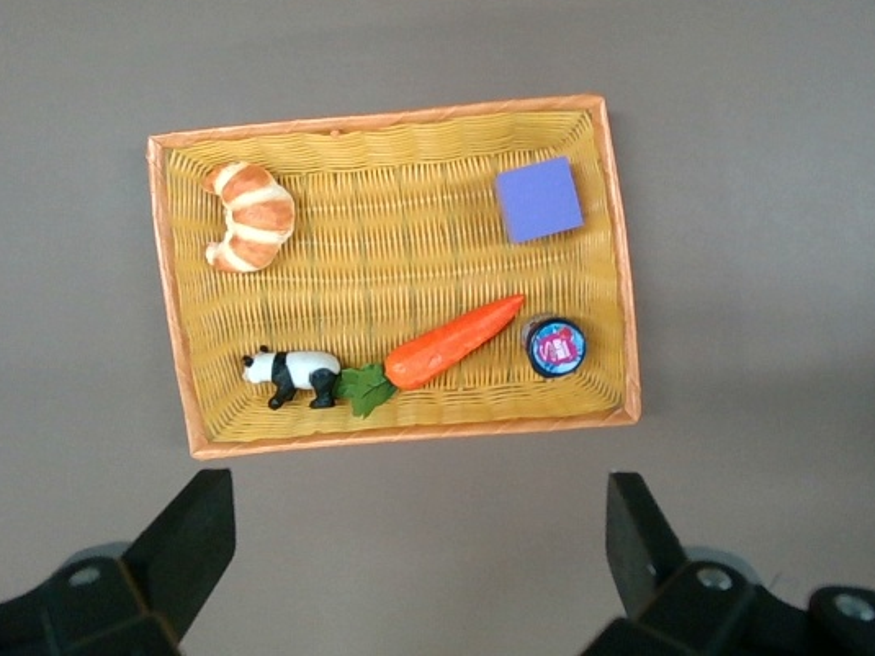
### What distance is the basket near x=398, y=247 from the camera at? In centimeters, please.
59.8

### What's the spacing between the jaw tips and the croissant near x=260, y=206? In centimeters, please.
43.5

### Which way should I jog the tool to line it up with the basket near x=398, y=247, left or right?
left

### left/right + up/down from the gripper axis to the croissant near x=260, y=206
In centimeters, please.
left by 16.3 / up by 8.3

